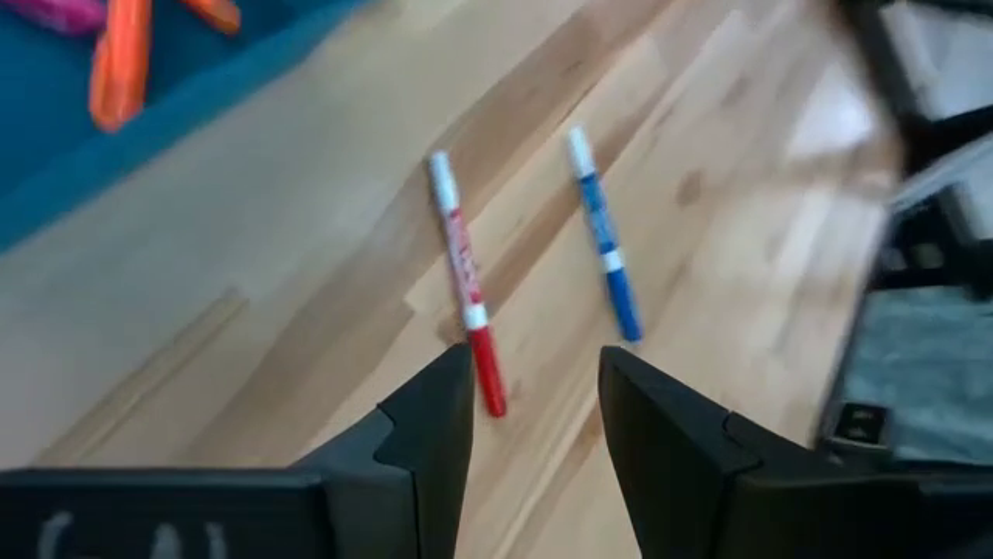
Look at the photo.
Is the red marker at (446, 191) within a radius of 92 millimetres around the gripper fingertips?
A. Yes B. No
B
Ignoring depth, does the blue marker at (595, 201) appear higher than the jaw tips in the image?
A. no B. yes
B
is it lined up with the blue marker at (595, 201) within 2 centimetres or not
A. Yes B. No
B
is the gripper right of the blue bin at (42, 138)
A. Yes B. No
A
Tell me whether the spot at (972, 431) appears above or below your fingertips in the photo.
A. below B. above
A
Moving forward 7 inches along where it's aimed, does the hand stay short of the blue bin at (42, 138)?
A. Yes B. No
B
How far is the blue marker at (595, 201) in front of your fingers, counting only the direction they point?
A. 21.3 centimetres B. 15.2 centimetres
A
